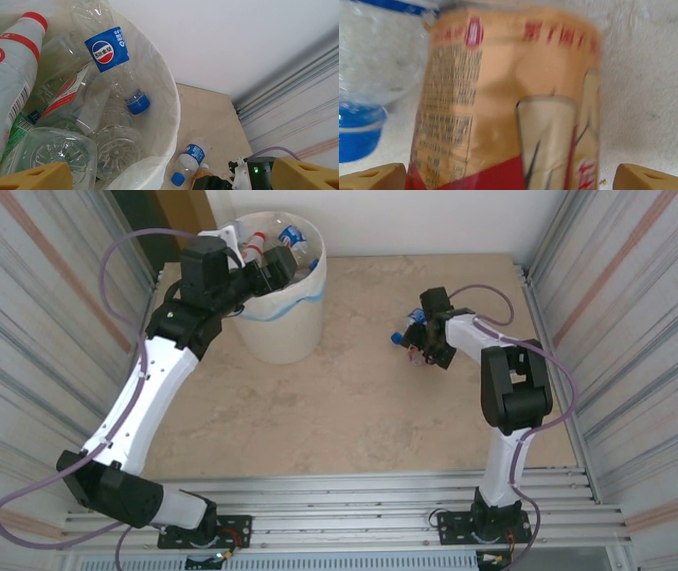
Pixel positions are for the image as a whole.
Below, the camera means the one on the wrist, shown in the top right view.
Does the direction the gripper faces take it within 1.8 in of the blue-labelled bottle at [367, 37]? no
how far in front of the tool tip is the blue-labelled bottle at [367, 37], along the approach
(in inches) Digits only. 0.3
